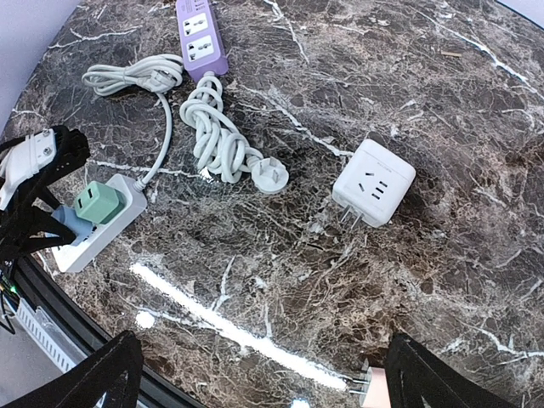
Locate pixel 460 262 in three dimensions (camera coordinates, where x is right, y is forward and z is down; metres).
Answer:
(0.207, 0.257, 0.061)

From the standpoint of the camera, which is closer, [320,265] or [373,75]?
[320,265]

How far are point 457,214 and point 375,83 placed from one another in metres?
0.175

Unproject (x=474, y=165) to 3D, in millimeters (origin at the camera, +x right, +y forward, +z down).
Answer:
(237, 267, -44)

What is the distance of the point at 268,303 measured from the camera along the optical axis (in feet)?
0.954

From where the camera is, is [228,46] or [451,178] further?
[228,46]

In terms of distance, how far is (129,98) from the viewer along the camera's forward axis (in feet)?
1.224

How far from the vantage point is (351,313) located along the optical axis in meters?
0.272

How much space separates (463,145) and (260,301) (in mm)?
285

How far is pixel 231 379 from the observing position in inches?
11.16

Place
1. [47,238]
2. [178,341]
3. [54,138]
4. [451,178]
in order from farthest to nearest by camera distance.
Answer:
[178,341], [451,178], [47,238], [54,138]

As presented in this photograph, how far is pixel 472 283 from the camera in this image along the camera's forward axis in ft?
0.819

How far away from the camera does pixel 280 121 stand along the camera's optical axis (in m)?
0.320

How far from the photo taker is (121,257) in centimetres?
33.4

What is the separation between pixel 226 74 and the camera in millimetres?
345

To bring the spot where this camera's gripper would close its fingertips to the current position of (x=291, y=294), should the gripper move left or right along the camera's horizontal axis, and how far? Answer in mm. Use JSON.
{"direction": "right", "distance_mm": 28}

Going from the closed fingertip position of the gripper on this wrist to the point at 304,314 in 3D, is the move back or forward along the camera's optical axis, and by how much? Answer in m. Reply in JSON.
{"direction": "forward", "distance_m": 0.188}

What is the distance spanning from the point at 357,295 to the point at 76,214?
1.023ft

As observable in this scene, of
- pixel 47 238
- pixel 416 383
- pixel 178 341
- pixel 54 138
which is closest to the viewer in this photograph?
pixel 416 383

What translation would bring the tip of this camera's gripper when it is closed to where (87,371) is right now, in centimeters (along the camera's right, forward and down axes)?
(-5.0, -3.2, -0.5)

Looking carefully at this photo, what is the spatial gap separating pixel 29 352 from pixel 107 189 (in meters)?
0.365

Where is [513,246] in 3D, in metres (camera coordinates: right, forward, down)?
(0.282, 0.243, 0.047)

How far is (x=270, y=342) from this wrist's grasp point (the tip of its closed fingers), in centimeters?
21.1

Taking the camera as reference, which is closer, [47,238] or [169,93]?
[47,238]

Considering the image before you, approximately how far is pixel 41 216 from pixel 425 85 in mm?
434

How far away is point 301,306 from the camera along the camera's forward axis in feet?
0.931

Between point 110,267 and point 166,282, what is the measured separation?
0.088 meters
